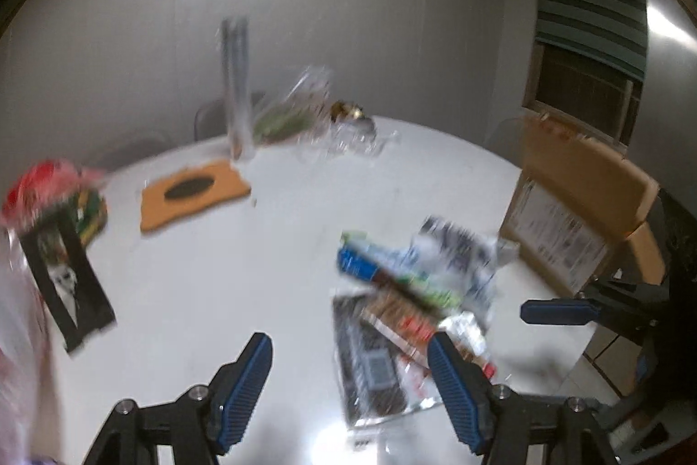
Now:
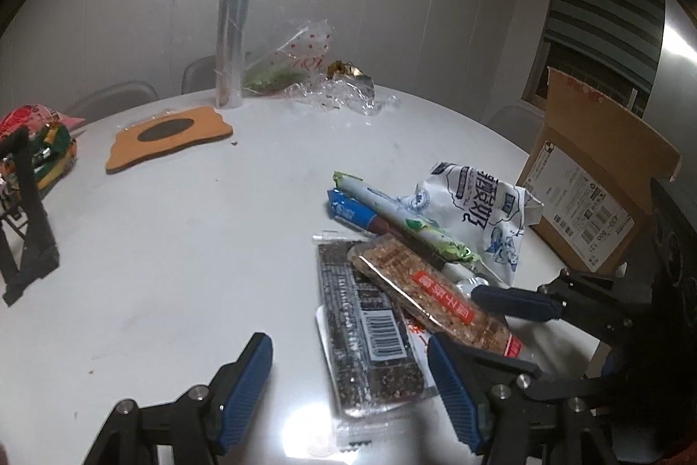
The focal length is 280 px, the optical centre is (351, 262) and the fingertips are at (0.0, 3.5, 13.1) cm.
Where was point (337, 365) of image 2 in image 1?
[347, 393]
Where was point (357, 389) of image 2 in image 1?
[359, 408]
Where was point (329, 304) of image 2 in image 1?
[341, 348]
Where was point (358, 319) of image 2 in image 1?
[362, 358]
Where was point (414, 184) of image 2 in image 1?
[409, 236]
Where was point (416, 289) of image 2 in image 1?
[405, 333]
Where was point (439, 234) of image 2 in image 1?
[424, 287]
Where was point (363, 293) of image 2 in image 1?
[366, 338]
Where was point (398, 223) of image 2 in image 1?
[393, 279]
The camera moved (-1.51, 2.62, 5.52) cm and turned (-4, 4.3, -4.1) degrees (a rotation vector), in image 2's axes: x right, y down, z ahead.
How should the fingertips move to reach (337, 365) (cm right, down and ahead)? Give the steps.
In image 1: (347, 393)
Lens distortion: small
Corrected for the turn = (347, 393) rotated by (4, -4.3, 4.1) degrees = (318, 369)
Parallax in x = 318 − 337 = -19 px
Pixels from centre = 318 − 351 = -33 px
Depth = (focal length × move right − pixels from centre × move ahead) / parallax = (280 × (-1.51) − (-33) × 5.52) / (-19) = (-422.8 − (-182.16)) / (-19) = -240.64 / (-19) = 12.7 cm
Right of the camera ≈ -0.7 cm
Down from the camera ≈ 4.9 cm
Offset = (right, down, depth) − fingertips = (-0.7, 4.9, 12.7) − (0.0, 3.5, 13.1) = (-0.7, 1.4, -0.4) cm
If I closed now, would that point be between the fingertips? maybe
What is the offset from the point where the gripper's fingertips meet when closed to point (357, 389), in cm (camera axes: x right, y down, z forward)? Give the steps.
In image 1: (359, 408)
Lens distortion: large, but it mostly cancels out here
Corrected for the turn = (359, 408) rotated by (4, -4.3, 4.1) degrees = (329, 384)
Parallax in x = 329 − 357 = -28 px
Pixels from centre = 329 − 351 = -22 px
Depth = (focal length × move right − pixels from centre × move ahead) / parallax = (280 × (-1.51) − (-22) × 5.52) / (-28) = (-422.8 − (-121.44)) / (-28) = -301.36 / (-28) = 10.8 cm
Right of the camera ≈ 0.3 cm
Down from the camera ≈ 5.3 cm
Offset = (right, down, depth) − fingertips = (0.3, 5.3, 10.8) − (0.0, 3.5, 13.1) = (0.3, 1.8, -2.3) cm
If I closed now, would that point be between the fingertips? maybe
